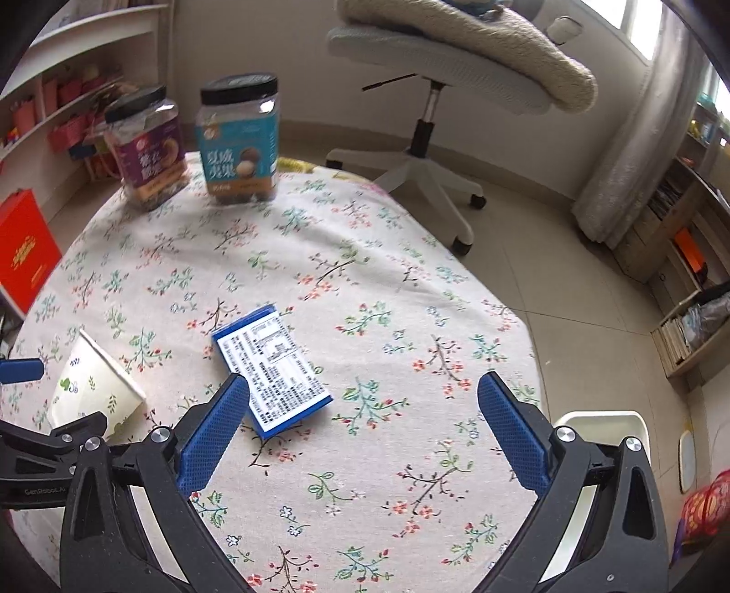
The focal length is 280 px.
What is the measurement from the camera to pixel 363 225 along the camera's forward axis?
12.84 inches

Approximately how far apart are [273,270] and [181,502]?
24.1 cm

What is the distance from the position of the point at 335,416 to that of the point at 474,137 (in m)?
1.224

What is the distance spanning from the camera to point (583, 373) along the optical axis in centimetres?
57.6

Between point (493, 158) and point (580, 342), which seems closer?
point (580, 342)

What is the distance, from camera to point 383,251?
30.3 centimetres

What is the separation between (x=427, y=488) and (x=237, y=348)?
174 millimetres

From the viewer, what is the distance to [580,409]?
507mm

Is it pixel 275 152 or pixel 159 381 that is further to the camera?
pixel 275 152

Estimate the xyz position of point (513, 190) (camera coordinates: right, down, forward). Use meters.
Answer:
(0.709, -0.512, 1.140)

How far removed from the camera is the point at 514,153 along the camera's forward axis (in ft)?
3.348

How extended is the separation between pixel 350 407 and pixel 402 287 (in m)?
0.129

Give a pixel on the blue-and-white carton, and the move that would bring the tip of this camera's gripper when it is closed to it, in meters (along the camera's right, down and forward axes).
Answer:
(274, 365), offset (-0.066, 0.012, 0.061)

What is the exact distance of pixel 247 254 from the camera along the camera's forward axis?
26.6 centimetres

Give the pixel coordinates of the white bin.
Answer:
[602, 422]

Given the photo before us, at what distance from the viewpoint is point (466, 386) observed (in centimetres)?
22.2

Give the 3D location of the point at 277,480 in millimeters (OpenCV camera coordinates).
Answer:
(-60, 124, 156)

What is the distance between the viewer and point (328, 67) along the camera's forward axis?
31.86 inches

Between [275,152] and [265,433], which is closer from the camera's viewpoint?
[265,433]
